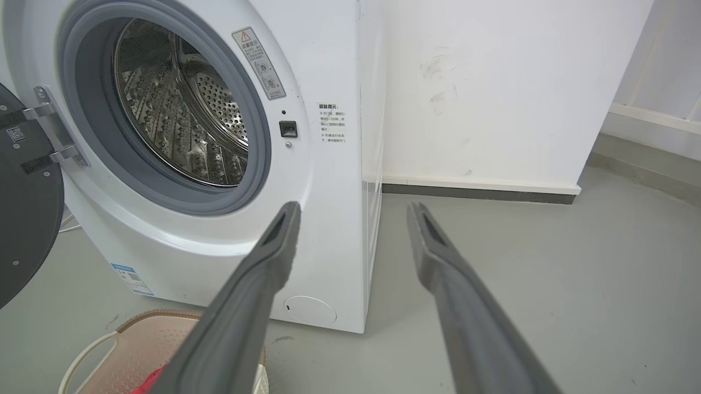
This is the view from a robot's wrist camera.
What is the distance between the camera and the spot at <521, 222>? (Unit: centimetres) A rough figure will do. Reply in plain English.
The estimated depth of the spot at <521, 222> from the camera is 89 cm.
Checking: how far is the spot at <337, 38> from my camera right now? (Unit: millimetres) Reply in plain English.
Seen from the camera, the spot at <337, 38> lies at a depth of 271 mm.
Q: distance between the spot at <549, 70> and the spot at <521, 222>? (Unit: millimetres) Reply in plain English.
The spot at <549, 70> and the spot at <521, 222> are 473 mm apart.
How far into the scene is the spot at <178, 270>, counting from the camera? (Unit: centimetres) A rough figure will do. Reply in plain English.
The distance from the camera to the spot at <178, 270> is 57 cm.
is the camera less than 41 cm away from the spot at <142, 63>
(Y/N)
N
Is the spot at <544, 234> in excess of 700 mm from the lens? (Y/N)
Y
